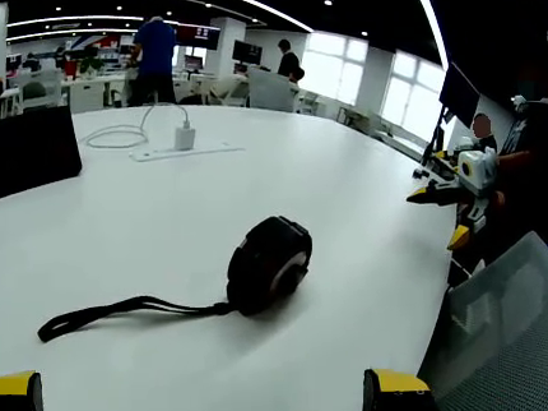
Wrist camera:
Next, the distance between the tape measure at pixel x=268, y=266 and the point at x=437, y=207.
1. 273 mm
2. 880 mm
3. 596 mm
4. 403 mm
2
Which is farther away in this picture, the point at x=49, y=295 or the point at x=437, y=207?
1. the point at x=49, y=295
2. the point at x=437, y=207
2
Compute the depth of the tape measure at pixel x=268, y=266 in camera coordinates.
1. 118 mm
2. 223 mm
2
